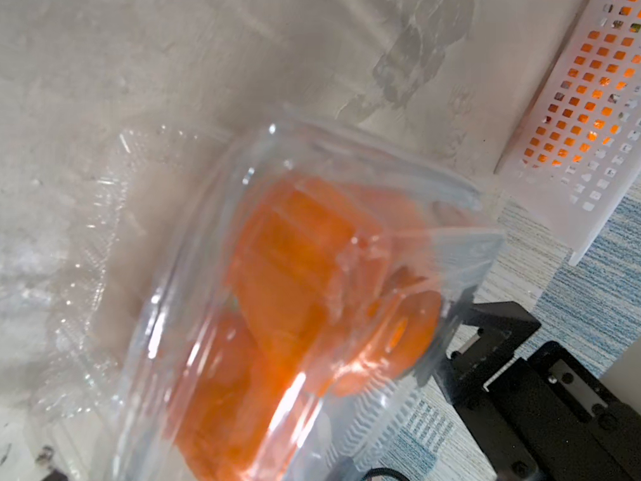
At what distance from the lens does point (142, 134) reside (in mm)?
107

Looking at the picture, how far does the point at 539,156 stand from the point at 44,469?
45.7 centimetres

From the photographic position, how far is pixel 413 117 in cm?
23.8

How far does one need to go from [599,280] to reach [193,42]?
688mm

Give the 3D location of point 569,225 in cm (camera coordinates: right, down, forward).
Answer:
(23.0, -1.3, 42.0)

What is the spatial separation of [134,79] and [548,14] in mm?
348

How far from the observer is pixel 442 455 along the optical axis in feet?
2.479

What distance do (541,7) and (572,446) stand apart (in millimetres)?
273

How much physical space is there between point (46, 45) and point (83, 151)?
0.93 inches

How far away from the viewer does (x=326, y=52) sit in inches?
5.99

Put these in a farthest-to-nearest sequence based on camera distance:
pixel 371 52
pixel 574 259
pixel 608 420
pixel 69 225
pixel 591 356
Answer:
1. pixel 591 356
2. pixel 574 259
3. pixel 608 420
4. pixel 371 52
5. pixel 69 225

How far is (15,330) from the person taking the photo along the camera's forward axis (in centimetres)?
10.4

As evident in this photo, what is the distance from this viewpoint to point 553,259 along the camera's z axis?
26.25 inches

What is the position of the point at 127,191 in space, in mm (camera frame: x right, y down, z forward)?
(-53, -12, 112)

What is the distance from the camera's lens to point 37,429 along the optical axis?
0.413ft

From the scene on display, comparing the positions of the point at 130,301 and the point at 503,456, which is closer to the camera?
the point at 130,301

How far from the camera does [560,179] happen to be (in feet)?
1.396

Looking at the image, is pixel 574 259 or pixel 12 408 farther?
pixel 574 259

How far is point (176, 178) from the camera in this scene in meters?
0.124

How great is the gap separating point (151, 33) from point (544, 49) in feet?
1.256

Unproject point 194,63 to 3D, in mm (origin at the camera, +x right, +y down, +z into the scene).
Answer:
(-33, -43, 110)

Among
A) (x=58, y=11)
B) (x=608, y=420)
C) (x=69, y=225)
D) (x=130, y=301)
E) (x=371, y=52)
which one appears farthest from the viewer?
(x=608, y=420)
